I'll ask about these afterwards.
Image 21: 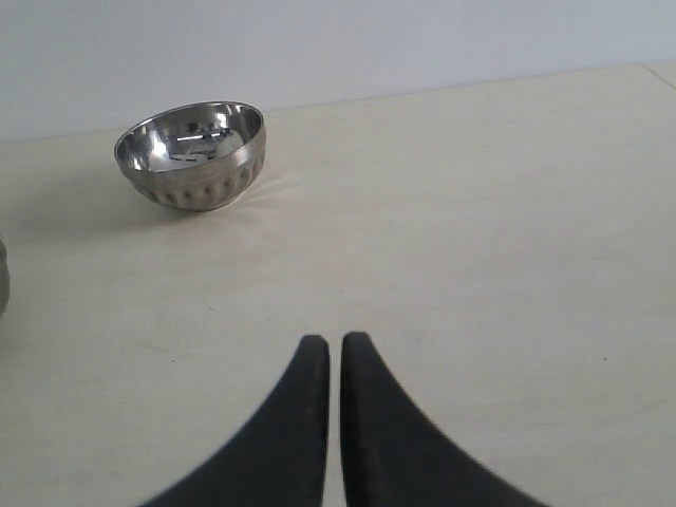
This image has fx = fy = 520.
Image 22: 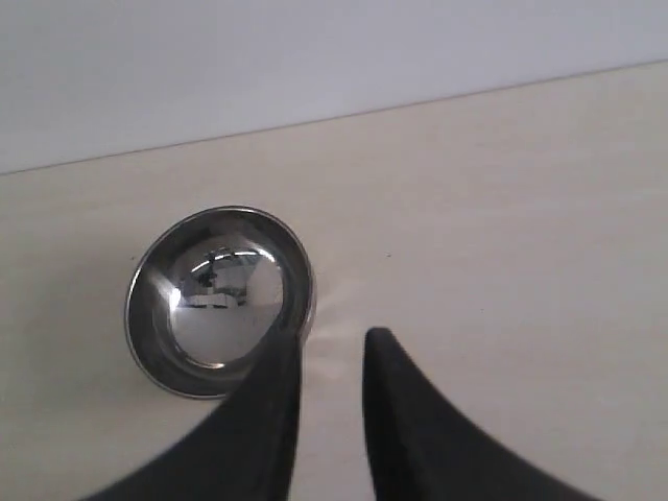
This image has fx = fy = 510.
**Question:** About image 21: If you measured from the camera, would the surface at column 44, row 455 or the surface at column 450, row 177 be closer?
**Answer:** The surface at column 44, row 455.

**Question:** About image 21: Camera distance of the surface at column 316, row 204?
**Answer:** ~483 mm.

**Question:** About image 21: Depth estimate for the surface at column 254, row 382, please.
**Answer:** ~327 mm.

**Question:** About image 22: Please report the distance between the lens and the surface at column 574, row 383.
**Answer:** ~339 mm.

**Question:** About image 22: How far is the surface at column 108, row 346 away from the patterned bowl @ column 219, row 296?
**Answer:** ~116 mm.

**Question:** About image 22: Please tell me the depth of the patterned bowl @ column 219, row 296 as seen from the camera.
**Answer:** ~378 mm.

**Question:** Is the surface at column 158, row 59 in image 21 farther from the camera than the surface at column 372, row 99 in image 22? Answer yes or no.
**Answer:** Yes.

